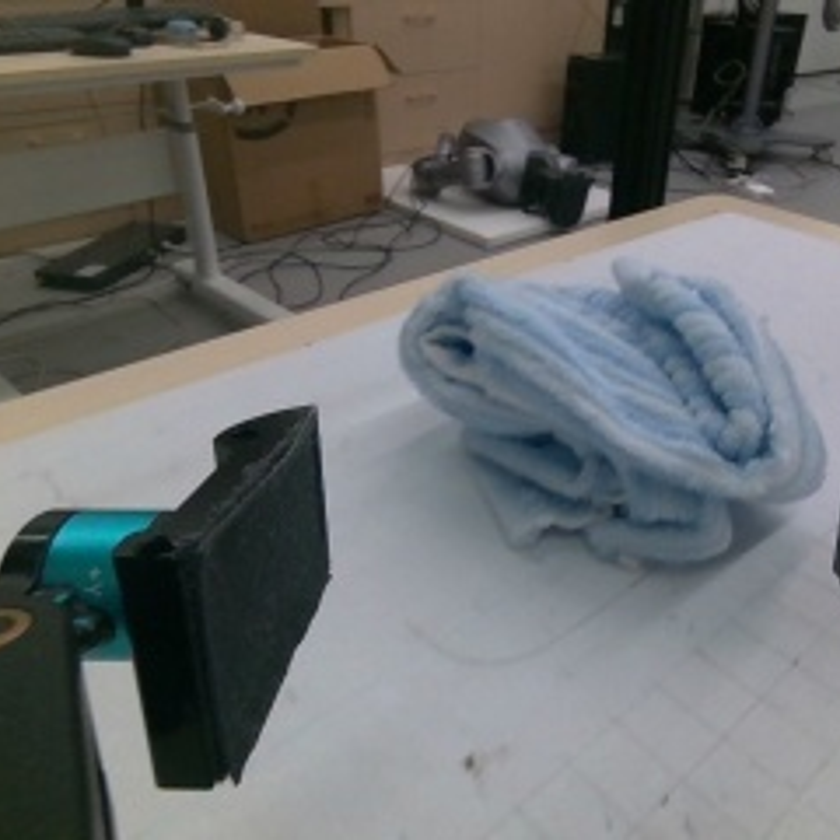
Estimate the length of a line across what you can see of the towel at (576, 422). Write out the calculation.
Actual size ~ 12.6 cm
Endpoints: (481, 483), (751, 314)
Size in the image = sqrt((751 - 481)**2 + (483 - 314)**2) = 319 px
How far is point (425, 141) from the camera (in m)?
2.832
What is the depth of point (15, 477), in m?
0.305
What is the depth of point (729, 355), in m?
0.278
